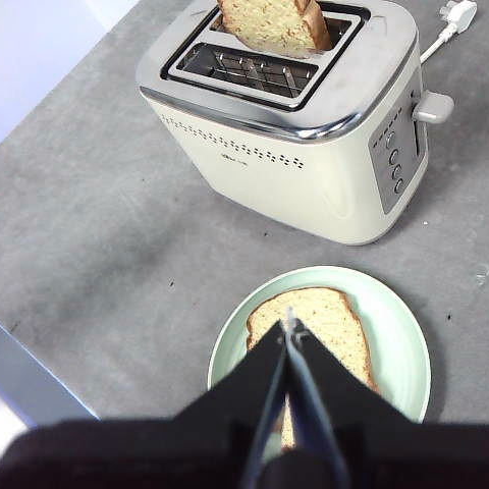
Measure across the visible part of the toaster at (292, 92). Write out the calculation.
Real size ≈ 28.2 cm
Opposite edges: (161, 35), (427, 152)
Apparent size = √((427 - 161)² + (152 - 35)²) = 291 px
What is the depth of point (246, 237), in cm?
53.0
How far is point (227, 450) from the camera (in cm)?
5.4
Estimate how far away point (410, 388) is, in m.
0.391
